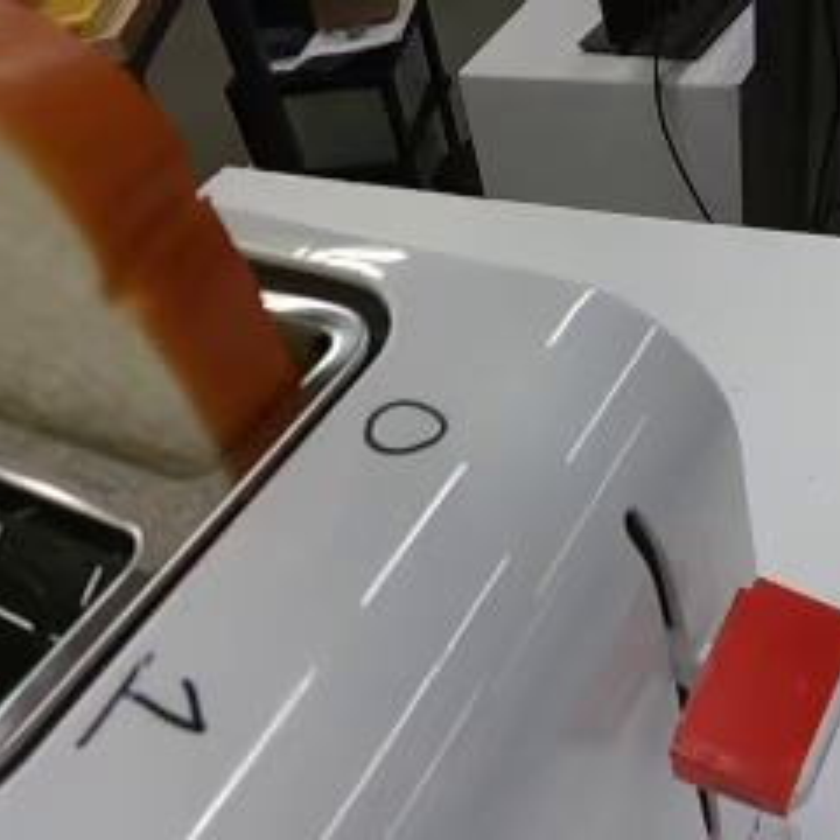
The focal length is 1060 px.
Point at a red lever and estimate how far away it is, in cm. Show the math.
Location: (764, 694)
Edges: (726, 795), (812, 599)
Span in pixels = sqrt((812 - 726)**2 + (795 - 599)**2) = 214 px
Physical span ~ 3.4 cm
Distance = focal length * physical span / span in pixels = 1060 * 3.4 / 214 = 16.8 cm
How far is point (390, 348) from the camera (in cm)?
17.3
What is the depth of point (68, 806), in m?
0.12
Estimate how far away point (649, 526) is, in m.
0.16
